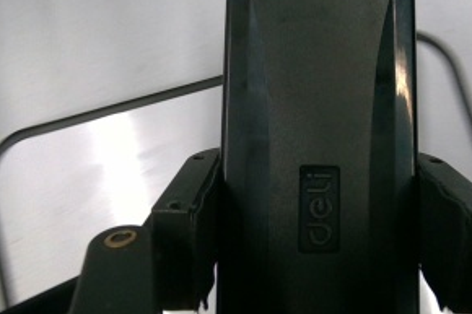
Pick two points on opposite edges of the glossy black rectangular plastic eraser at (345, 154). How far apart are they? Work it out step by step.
True size ≈ 4.3 cm
Endpoints: (223, 154), (415, 154)
Apparent size = 415 - 223 = 192 px
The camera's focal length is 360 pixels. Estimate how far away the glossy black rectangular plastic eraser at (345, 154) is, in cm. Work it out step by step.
Depth = focal length · true size / apparent size = 360 · 4.3 / 192 = 8.1 cm
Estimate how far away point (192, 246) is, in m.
0.062
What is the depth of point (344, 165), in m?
0.079
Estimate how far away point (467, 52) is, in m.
0.127
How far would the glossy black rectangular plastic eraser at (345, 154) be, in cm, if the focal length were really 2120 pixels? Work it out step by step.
Depth = focal length · true size / apparent size = 2120 · 4.3 / 192 = 47.5 cm
